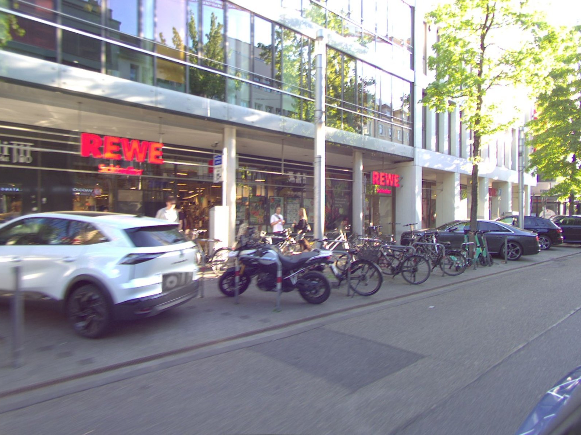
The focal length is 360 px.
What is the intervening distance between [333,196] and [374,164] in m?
2.63

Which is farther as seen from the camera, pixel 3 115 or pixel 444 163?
pixel 444 163

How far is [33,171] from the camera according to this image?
33.1 feet

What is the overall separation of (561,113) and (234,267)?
23.6 m

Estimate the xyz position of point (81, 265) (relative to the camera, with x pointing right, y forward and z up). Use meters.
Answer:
(-2.75, 4.59, -0.61)

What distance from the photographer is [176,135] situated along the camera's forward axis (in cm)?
1167

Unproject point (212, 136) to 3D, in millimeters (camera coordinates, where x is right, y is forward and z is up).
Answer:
(-2632, 11925, 2621)

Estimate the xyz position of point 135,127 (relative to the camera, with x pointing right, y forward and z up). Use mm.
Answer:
(-4679, 10560, 2612)

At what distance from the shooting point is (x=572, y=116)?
22.7 metres

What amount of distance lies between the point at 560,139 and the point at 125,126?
26.1m

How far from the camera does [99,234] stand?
4790 millimetres

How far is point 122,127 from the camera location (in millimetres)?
10540

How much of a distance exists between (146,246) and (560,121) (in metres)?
27.3

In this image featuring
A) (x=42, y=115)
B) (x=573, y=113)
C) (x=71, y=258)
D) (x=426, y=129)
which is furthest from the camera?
(x=573, y=113)

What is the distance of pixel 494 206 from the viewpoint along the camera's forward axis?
26015 mm

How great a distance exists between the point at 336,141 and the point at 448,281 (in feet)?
21.3

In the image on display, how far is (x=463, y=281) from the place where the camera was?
933 cm

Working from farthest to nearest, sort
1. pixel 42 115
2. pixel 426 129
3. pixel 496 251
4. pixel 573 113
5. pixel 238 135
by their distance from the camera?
pixel 573 113
pixel 426 129
pixel 496 251
pixel 238 135
pixel 42 115

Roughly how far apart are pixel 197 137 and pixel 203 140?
1.71 feet

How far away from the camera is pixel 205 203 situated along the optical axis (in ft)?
81.3

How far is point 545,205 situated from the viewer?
120 ft

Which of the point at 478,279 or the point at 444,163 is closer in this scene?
the point at 478,279

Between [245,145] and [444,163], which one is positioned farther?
[444,163]
